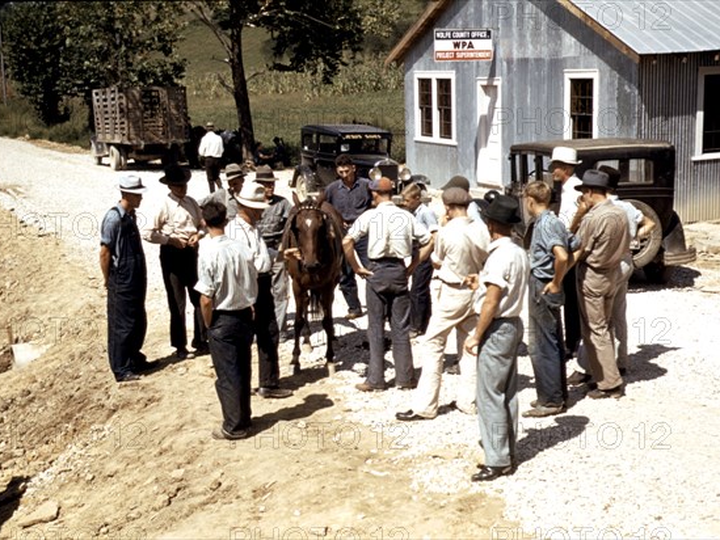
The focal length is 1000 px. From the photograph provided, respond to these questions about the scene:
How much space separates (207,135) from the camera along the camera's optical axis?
22.8m

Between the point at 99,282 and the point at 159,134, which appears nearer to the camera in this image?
the point at 99,282

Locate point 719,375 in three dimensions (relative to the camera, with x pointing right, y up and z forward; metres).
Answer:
(3.63, -1.07, 10.09)

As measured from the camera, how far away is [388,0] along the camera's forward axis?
29.4 meters

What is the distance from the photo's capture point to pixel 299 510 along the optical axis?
23.7 feet

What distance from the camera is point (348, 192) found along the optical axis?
38.1 feet

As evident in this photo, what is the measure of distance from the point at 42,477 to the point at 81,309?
17.4ft

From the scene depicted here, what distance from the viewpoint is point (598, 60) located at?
718 inches

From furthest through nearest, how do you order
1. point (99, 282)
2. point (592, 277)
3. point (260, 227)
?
point (99, 282) → point (260, 227) → point (592, 277)

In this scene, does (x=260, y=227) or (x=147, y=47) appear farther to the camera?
(x=147, y=47)

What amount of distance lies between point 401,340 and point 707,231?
10.1 metres

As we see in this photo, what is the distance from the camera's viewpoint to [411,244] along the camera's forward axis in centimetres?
931

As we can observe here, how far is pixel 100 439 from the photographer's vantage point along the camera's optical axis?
999 centimetres

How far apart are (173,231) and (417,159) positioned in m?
14.9

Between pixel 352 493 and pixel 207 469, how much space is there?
5.05ft

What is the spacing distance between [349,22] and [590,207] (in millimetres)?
21830

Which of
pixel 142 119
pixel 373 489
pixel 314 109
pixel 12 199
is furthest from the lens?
pixel 314 109

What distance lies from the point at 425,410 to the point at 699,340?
4.31m

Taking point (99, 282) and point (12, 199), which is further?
point (12, 199)

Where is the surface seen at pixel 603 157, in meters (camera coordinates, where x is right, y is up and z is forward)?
(3.26, 1.50, 13.33)

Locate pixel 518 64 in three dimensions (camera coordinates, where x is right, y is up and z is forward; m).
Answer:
(3.25, 4.20, 20.43)

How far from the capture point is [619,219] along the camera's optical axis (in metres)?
8.81

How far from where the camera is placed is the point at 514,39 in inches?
806
